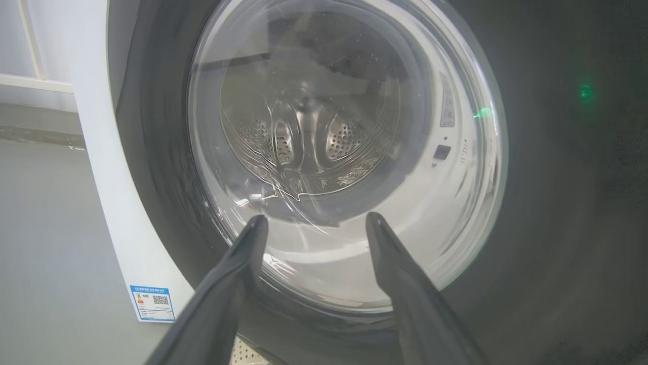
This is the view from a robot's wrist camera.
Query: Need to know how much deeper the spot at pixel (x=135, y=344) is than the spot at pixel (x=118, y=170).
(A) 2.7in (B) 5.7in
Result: B
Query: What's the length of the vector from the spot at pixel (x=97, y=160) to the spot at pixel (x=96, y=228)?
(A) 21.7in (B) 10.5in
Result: A
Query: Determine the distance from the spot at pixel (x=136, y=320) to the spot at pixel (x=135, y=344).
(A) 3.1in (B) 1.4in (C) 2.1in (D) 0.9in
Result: C
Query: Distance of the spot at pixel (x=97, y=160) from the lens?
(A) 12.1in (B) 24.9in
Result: A
